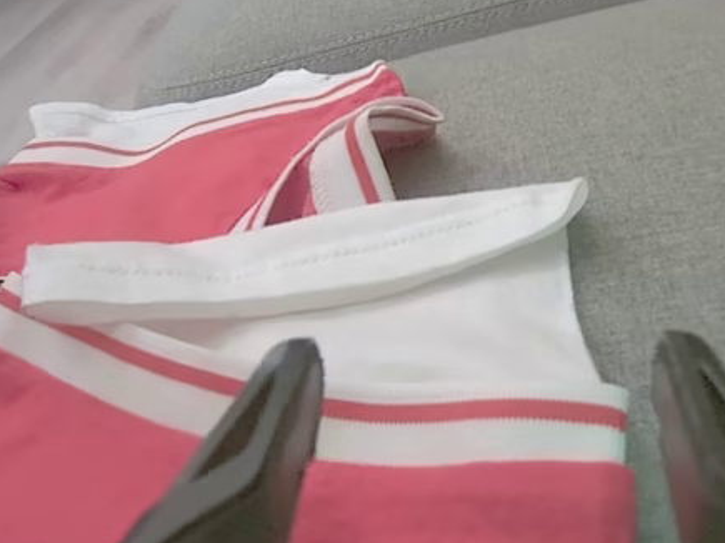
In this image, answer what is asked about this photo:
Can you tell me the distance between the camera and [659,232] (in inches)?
7.87

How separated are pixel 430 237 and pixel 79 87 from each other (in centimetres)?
173.7

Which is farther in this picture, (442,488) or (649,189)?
(649,189)

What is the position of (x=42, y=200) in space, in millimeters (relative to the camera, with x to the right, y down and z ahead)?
(-116, -26, 320)

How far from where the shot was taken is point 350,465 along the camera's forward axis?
152 mm

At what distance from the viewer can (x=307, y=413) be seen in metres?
0.099

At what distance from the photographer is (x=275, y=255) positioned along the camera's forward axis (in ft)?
0.678

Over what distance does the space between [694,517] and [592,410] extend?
0.056m

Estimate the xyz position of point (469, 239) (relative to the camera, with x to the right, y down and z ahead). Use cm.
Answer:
(2.6, -0.8, 20.0)

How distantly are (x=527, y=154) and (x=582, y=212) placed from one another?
41 mm

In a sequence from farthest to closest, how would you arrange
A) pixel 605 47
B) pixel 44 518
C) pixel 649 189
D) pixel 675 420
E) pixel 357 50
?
pixel 357 50, pixel 605 47, pixel 649 189, pixel 44 518, pixel 675 420

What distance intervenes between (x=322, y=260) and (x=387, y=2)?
0.390 m

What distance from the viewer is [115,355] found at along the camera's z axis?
189 mm

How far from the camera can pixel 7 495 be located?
17.4 centimetres

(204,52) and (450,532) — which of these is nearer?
(450,532)

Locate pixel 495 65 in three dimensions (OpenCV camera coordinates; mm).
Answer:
(54, -82, 326)

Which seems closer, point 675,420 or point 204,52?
point 675,420

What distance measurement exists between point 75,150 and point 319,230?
0.169 metres

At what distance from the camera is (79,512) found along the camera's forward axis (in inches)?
6.48

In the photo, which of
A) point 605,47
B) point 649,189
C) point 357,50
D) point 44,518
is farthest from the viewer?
point 357,50

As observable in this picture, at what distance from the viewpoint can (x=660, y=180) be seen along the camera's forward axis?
0.218 metres

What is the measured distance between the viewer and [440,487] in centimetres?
13.9

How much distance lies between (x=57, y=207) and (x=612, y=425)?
9.31 inches
